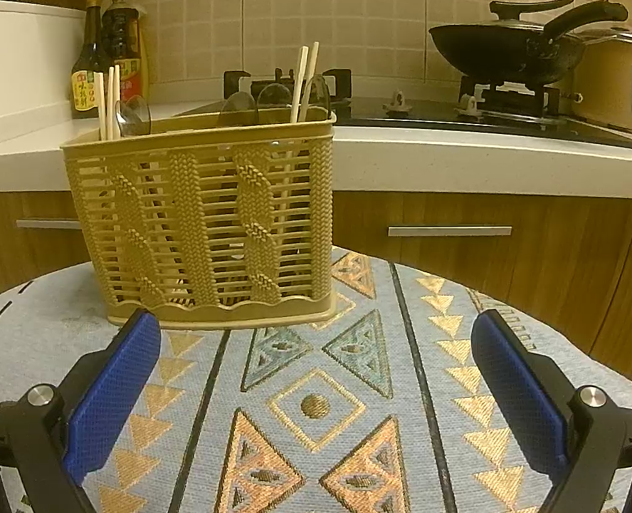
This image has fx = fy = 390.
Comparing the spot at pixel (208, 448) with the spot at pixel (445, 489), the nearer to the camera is the spot at pixel (445, 489).
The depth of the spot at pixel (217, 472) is 0.170 meters.
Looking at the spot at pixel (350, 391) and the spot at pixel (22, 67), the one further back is the spot at pixel (22, 67).
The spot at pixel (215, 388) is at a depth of 0.223 meters.
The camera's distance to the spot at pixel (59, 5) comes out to 0.580 meters.
